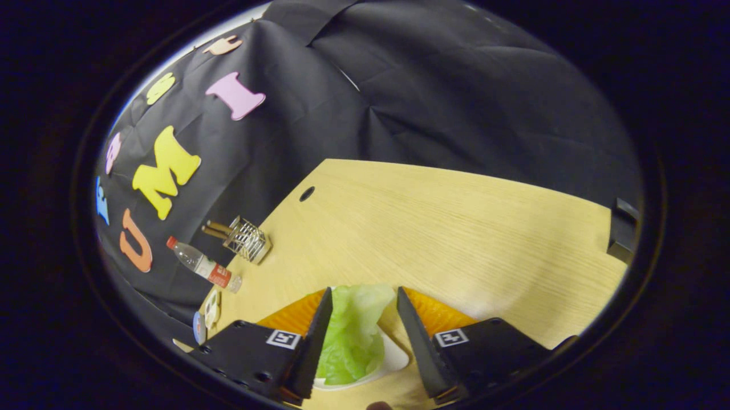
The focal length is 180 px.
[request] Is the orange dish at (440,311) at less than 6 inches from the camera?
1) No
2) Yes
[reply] 2)
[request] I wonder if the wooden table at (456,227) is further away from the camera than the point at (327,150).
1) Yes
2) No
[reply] 2)
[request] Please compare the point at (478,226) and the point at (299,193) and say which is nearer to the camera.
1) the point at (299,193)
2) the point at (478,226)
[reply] 2)
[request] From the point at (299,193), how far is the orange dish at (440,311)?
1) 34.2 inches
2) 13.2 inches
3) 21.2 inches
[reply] 3)
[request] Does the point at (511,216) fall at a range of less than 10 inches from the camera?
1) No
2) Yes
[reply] 2)
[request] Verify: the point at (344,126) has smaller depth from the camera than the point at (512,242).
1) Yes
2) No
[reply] 2)
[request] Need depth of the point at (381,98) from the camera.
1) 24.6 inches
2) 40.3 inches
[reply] 1)
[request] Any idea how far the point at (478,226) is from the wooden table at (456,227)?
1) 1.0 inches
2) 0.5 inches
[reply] 1)
